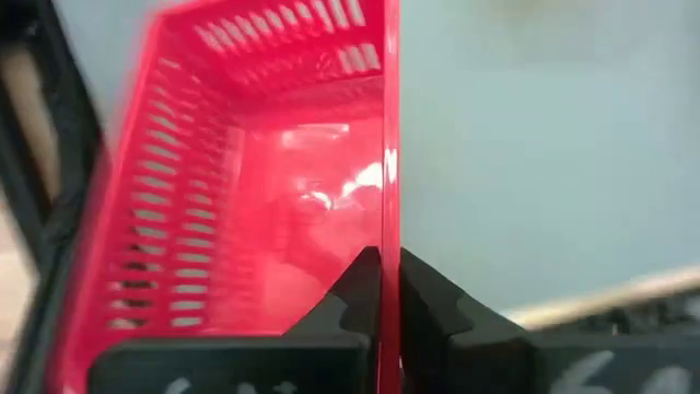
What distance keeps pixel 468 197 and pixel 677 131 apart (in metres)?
0.228

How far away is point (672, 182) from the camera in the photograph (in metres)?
0.377

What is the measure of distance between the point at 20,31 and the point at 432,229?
38.5cm

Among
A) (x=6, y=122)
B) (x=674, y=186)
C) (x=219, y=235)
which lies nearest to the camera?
(x=219, y=235)

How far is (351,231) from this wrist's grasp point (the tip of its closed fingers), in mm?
65

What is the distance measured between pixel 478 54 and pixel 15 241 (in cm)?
42.0

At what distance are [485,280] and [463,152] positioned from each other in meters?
0.144

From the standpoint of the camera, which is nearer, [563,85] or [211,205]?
[211,205]

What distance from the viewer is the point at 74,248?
0.849 feet

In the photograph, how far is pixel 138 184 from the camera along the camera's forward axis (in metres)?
0.158

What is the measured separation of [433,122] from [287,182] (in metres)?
0.199

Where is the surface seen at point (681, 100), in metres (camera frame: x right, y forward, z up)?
(0.332, 0.355, 0.101)

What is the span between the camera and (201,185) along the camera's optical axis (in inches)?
7.37

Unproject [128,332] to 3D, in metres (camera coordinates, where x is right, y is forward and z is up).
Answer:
(-0.094, 0.147, -0.055)

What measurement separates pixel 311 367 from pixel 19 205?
355 millimetres

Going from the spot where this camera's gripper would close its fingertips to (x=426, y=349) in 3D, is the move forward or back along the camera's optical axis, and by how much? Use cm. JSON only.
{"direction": "back", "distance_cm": 4.1}

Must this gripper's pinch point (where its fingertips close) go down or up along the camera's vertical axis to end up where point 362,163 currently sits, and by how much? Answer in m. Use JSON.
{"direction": "up", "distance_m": 0.038}

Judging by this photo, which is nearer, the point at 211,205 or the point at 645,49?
the point at 211,205

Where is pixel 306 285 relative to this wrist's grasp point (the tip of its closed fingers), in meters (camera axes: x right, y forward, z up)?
(-0.032, 0.061, -0.022)

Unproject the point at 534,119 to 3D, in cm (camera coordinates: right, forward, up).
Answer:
(18.1, 35.2, 8.1)

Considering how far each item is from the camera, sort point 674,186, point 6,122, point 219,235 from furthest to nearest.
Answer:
point 674,186
point 6,122
point 219,235

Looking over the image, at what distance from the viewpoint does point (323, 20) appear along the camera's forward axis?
0.167m

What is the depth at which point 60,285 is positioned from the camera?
0.244 m

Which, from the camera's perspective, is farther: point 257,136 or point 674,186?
point 674,186

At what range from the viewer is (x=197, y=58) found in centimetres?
18.5

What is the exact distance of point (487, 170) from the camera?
0.359 meters

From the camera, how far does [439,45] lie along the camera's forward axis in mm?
324
